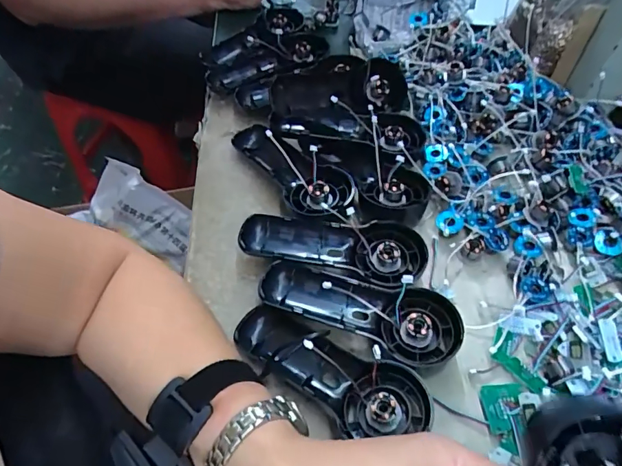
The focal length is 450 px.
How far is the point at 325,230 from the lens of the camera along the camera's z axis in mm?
379

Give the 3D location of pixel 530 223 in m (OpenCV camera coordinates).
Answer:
(0.190, -0.008, 0.395)

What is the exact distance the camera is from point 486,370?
13.11 inches

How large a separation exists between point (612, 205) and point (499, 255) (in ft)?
0.341

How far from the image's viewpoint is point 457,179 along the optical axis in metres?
0.410

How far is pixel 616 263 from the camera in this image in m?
0.381

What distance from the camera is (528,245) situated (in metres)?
0.383

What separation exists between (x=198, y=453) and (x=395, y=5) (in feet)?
1.776

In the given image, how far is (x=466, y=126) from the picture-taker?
18.33 inches

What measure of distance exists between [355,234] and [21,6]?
64.8cm

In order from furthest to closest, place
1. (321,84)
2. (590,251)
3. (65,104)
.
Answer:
(65,104)
(321,84)
(590,251)

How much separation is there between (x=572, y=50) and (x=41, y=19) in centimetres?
72.5

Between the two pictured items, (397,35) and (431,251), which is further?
(397,35)

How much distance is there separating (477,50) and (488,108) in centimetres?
9.6

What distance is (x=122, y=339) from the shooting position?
28.2 centimetres

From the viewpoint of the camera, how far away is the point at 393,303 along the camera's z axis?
1.123ft

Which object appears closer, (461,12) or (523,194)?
(523,194)

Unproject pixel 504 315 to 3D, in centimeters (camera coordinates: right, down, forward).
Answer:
(15.1, 6.4, 35.3)

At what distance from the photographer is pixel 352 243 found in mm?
379

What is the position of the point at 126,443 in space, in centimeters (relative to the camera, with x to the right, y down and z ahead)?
(-11.3, 12.8, 27.5)

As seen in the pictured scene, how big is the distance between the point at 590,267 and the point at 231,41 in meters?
0.457

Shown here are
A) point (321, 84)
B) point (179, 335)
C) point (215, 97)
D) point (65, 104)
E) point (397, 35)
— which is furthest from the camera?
point (65, 104)

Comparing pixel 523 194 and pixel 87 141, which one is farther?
pixel 87 141
